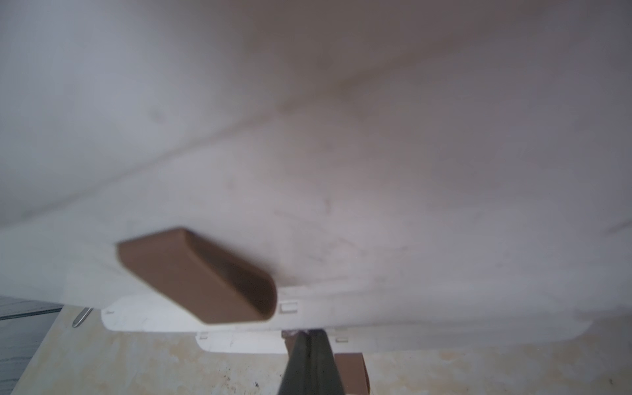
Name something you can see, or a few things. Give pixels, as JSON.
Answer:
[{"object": "brown handle", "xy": [195, 276]}]

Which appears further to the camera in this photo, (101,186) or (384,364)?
(384,364)

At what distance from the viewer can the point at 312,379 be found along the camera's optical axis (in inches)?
2.69

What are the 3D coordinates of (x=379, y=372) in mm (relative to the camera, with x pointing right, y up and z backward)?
(59, -135, -192)

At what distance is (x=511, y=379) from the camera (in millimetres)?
161

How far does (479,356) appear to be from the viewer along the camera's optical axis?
0.565 feet

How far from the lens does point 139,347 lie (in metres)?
0.313

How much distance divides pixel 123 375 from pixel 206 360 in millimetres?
145

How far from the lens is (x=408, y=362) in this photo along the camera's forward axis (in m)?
0.187

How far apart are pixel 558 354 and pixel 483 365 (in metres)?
0.049

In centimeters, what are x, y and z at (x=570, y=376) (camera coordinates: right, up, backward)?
(17.8, -10.9, -15.2)

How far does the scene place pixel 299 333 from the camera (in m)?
0.091

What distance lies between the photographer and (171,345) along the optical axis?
29.3cm

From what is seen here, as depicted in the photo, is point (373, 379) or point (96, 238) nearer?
point (96, 238)

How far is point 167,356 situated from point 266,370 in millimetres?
153

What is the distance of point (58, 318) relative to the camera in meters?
0.421

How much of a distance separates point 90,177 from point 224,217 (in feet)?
0.086

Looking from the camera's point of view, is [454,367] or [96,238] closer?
[96,238]
